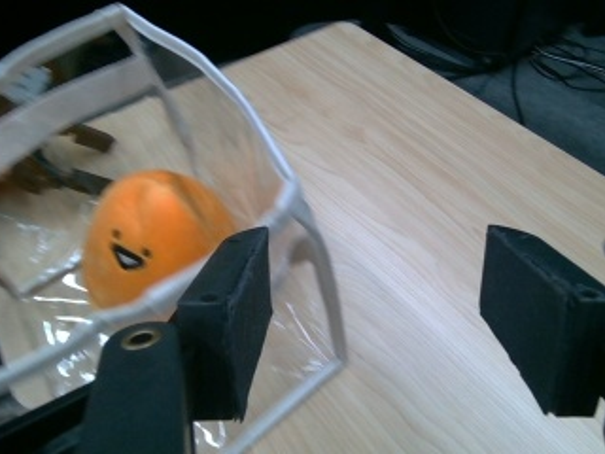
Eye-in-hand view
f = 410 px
Which one is closer to the lens, the surface at 526,38 or the soft round toy near 144,231, in this image?
Answer:
Looking at the surface at 526,38 and the soft round toy near 144,231, what sits nearer the lens is the soft round toy near 144,231.
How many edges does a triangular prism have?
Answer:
Nine edges
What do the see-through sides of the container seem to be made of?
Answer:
They seem to be made of clear, flexible plastic.
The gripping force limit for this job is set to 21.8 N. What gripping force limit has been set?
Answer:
21.8 N
What's the depth of the surface at 2,265 in this frame? I need it in cm.
Answer:
Measured from the camera, the surface at 2,265 is 42.8 cm away.
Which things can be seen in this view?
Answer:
There is a clear container with pale trim, an orange toy with a face, some brown and dark items, a light wood-look table, black gripper jaws and some dark cables.
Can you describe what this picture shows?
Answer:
A robot gripper's dark jaws are open above a wooden-looking tabletop, next to a clear bag with pale edging that holds an orange toy with a smiling face.
